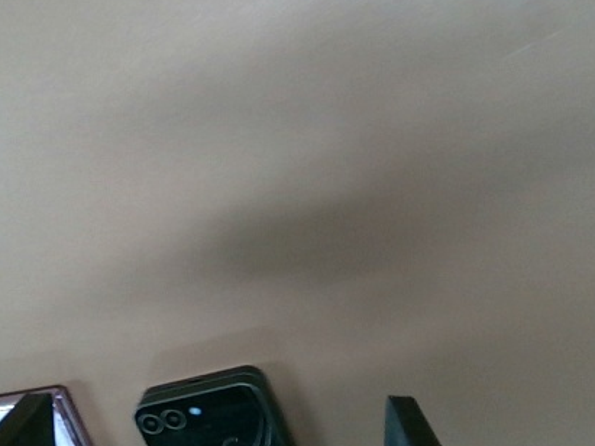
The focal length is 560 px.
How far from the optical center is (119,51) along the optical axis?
0.775 ft

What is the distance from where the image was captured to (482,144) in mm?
239

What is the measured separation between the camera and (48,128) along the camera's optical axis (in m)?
0.252

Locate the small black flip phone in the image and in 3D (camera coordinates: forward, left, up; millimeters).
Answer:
[222,445], at (293, 39, -115)

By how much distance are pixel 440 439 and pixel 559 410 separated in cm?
5.8

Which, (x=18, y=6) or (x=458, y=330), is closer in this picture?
(x=18, y=6)

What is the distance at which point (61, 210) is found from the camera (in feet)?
0.877

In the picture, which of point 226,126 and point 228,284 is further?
point 228,284

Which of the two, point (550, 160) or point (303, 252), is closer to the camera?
point (550, 160)

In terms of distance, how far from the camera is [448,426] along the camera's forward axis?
0.958 feet

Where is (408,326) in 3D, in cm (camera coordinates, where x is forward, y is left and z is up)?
(27.4, -5.2, -4.9)

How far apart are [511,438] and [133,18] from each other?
0.268 m

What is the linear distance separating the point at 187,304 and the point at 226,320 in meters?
0.021

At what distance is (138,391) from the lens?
0.997 feet

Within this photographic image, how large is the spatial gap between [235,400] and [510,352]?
5.27 inches

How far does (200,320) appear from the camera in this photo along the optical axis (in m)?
0.284

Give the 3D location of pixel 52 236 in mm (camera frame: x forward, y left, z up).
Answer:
(273, 123, -7)

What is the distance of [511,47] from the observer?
0.224 metres
